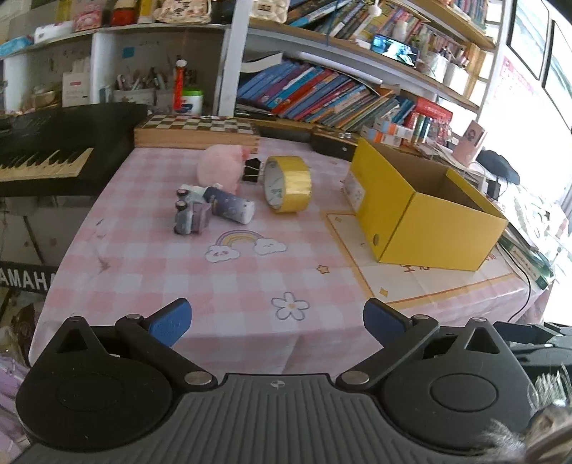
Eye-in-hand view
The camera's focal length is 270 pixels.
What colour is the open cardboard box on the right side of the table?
The open box is yellow.
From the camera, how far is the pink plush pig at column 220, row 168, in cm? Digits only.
37.6
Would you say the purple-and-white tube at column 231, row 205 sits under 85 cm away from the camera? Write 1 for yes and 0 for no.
1
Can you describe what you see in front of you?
I see a table covered with a pink checked cloth, with a few small objects grouped in the middle and an open box to the right. Behind it are shelves packed with books, and a piano-style keyboard stands on the left. Two dark gripper fingers reach in from the bottom of the view.
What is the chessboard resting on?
The table with the pink cloth.
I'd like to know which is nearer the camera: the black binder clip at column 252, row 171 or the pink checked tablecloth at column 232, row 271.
pink checked tablecloth
